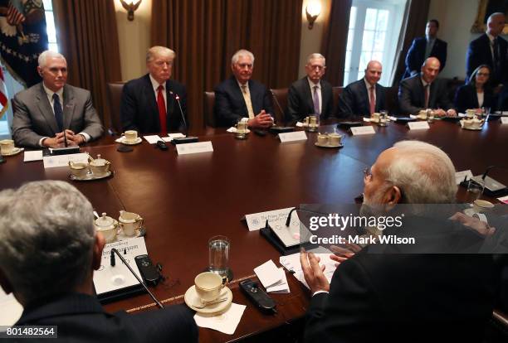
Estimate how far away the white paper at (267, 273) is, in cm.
108.6
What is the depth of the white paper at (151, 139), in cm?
236.3
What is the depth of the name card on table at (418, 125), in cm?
311.3
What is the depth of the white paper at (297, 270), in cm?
116.1
